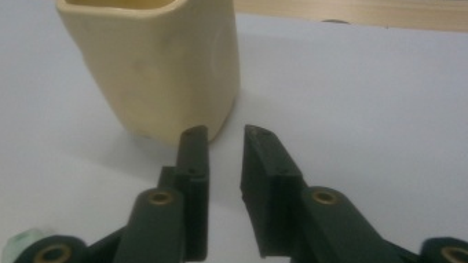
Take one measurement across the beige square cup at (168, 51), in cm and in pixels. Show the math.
True span: about 10.3 cm
Endpoints: (84, 58), (236, 47)
Span in the image = sqrt((236 - 84)^2 + (58 - 47)^2) = 152 px
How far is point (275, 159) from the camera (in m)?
0.08
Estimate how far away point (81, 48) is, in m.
0.18
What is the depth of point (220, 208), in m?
0.19
